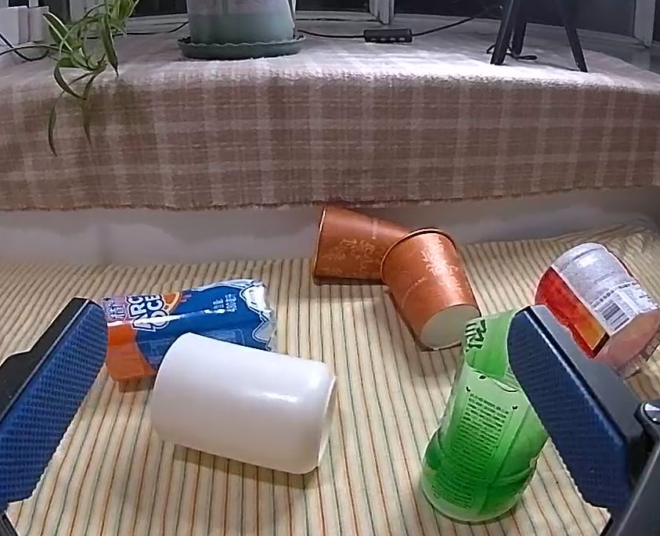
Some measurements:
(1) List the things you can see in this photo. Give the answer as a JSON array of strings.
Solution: ["two orange-brown paper cups", "white cylindrical container", "blue and orange package", "green plastic bottle", "red and white container with a barcode", "striped cloth", "plaid cloth", "plant pot on a green saucer", "trailing green leaves", "black stand legs", "black cable", "blue and black gripper fingers"]
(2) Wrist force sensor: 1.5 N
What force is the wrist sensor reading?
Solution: 1.5 N
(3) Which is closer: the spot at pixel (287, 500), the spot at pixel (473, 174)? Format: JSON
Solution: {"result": "spot at pixel (287, 500)"}
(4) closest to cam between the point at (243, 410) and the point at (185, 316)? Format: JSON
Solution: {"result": "point at (243, 410)"}
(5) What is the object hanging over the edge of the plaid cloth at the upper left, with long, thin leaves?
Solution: It is a trailing green plant.
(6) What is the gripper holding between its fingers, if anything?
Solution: Nothing; it's open.
